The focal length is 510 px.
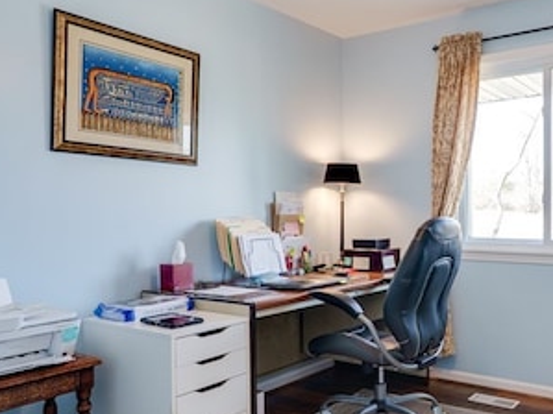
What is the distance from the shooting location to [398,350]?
2.38 meters

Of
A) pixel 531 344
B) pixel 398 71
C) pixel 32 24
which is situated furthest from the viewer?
pixel 398 71

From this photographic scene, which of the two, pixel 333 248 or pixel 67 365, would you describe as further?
pixel 333 248

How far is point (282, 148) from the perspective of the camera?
3.49 metres

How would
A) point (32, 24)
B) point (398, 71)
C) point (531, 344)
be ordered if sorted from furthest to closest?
point (398, 71) → point (531, 344) → point (32, 24)

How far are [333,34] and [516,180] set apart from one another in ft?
5.81

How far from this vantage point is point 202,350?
2.07 m

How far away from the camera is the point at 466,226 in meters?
3.25

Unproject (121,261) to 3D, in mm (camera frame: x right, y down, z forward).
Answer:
(-701, 259, 2700)

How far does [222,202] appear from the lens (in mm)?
3155

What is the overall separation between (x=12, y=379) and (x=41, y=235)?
673 mm

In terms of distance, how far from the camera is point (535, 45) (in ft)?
9.40

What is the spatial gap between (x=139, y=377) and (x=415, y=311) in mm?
1155

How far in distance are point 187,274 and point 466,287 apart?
1.72 meters

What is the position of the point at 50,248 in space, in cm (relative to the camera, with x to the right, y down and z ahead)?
(-91, 17, 247)

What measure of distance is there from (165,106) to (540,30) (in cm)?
220

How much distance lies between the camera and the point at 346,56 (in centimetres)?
391

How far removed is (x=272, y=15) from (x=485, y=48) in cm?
139

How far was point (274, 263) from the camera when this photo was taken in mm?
3002

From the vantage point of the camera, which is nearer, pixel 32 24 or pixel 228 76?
pixel 32 24

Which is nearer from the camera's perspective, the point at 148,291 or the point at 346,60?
the point at 148,291

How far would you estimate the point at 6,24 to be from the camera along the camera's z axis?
2.36 metres

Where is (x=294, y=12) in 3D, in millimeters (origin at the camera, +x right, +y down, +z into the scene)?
(147, -1294, 3451)
